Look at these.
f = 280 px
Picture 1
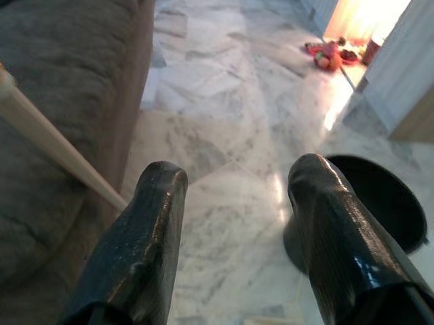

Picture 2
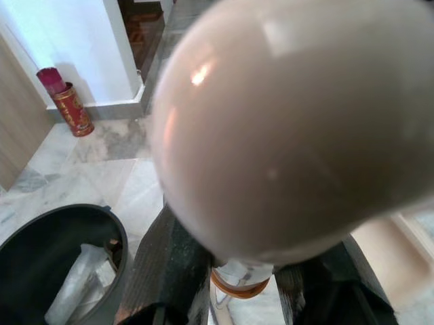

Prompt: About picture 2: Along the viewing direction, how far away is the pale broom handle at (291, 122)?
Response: 2 inches

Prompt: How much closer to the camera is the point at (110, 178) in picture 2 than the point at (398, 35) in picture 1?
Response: 7 inches

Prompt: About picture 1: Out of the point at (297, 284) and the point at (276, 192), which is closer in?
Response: The point at (297, 284)

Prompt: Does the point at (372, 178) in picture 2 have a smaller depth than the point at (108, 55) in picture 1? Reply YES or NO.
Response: YES

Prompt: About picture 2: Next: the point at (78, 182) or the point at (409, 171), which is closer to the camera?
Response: The point at (409, 171)

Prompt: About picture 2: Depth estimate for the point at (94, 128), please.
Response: 52 inches

